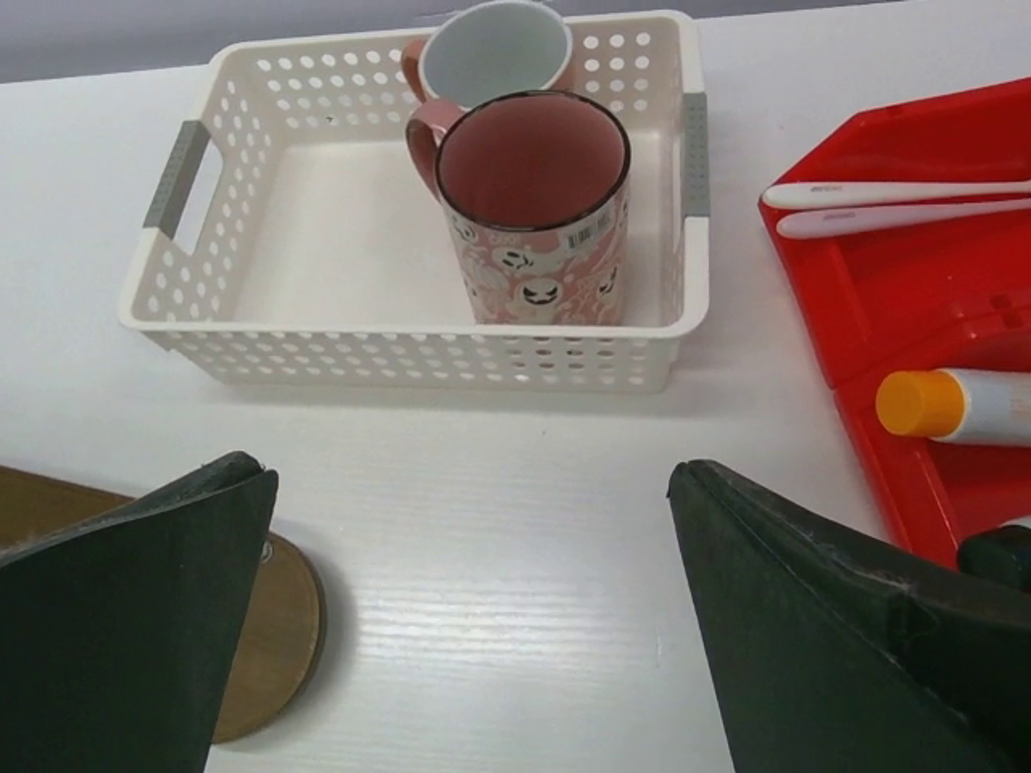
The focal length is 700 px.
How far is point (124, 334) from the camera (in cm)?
45.8
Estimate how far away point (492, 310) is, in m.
0.347
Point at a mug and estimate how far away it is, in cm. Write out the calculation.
Location: (522, 160)
Opposite edges: (443, 208), (627, 208)
Span in the image = 627 - 443 = 184 px
Real span ≈ 7.9 cm
Distance = focal length * real span / span in the image = 700 * 7.9 / 184 = 30.1 cm
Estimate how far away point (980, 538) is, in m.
0.262
